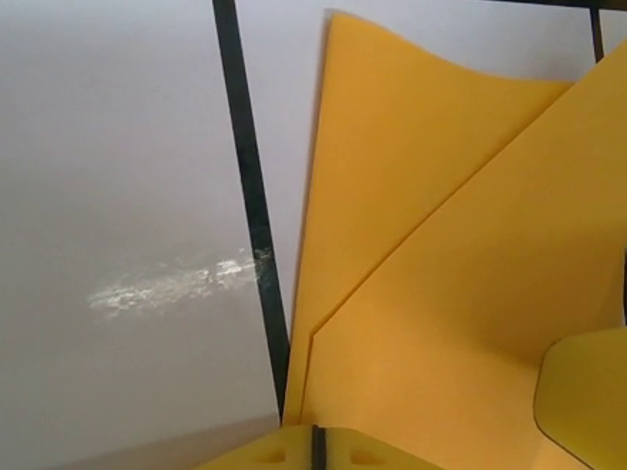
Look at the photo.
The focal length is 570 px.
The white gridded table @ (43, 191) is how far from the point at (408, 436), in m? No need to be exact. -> It's about 0.08m.
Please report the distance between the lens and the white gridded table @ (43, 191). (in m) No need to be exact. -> That's 0.08m.
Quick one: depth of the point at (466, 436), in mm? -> Close to 113mm.
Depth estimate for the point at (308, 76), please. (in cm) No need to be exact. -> Somewhere near 10cm.
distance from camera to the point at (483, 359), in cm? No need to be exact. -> Around 12cm.
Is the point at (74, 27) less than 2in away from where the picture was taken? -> no
